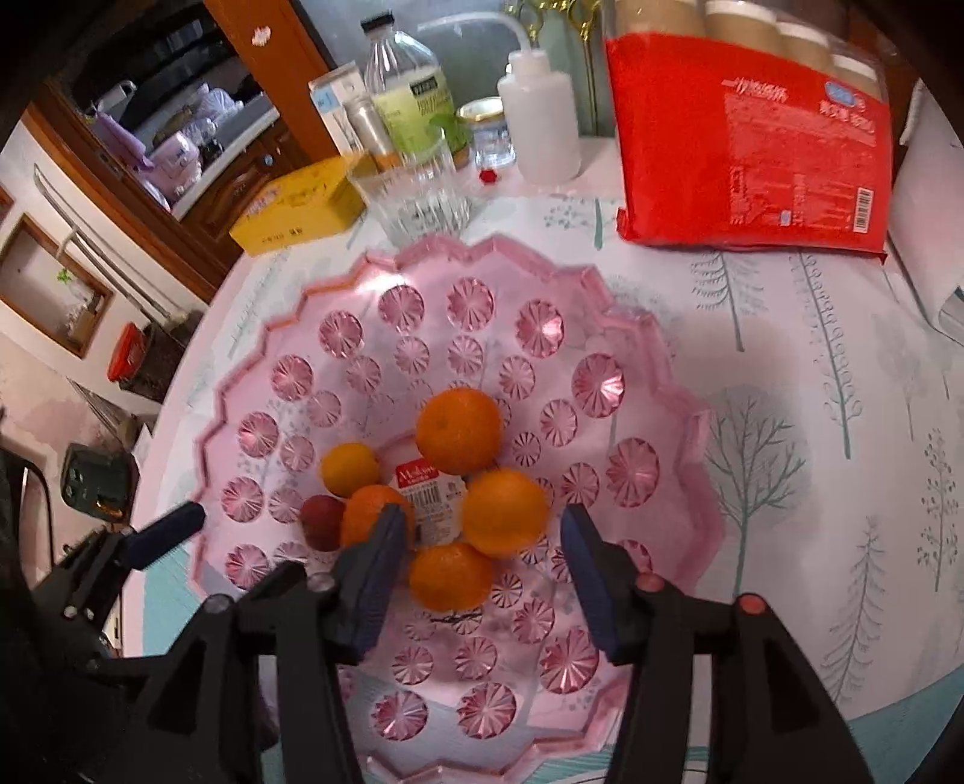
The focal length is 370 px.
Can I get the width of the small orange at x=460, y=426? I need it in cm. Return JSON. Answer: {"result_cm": 4.3}
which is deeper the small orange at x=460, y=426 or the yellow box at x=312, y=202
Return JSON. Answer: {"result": "yellow box"}
